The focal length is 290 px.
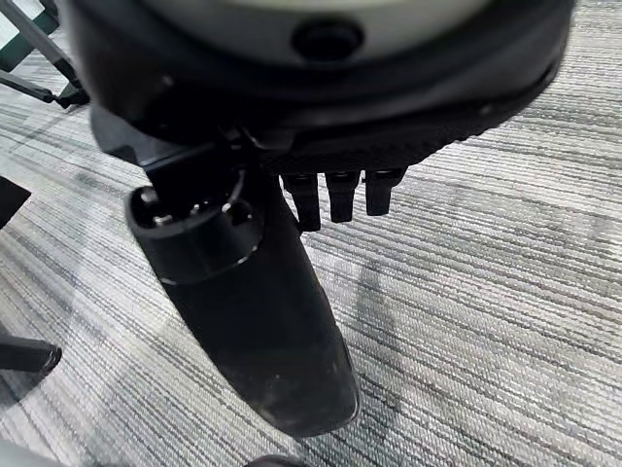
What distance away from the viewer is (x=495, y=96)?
0.167 feet

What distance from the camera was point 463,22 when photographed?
0.139 ft

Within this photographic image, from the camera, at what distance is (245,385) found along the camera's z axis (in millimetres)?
78

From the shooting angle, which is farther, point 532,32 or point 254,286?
point 254,286

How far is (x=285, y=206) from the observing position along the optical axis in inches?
3.02

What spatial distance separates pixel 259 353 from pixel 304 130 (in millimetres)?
53

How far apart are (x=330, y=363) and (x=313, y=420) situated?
2.1 centimetres

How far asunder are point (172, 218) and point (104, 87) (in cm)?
2.4

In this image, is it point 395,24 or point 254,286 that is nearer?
point 395,24

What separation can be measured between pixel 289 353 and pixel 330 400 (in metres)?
0.025

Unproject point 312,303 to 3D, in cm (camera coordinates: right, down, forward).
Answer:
(0.1, 1.7, 7.9)

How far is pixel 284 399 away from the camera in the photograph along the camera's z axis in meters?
0.082

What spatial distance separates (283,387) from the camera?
0.080 metres

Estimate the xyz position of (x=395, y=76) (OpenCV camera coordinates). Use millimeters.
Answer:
(13, -26, 47)

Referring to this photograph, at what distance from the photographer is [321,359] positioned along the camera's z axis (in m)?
0.082

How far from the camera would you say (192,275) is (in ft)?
0.202

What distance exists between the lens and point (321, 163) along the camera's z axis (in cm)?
6.9

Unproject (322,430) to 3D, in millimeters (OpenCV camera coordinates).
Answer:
(4, 61, 94)

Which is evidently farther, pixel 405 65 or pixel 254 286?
pixel 254 286
